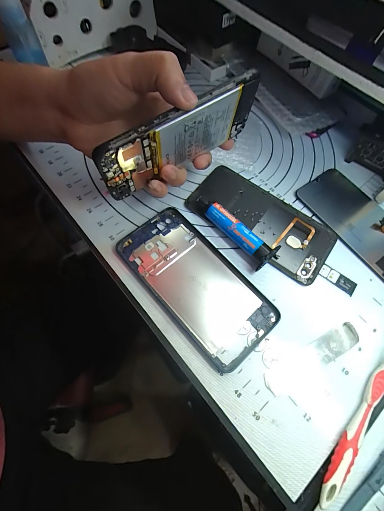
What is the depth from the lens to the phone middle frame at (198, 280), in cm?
23.9
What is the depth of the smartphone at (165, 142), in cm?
21.9
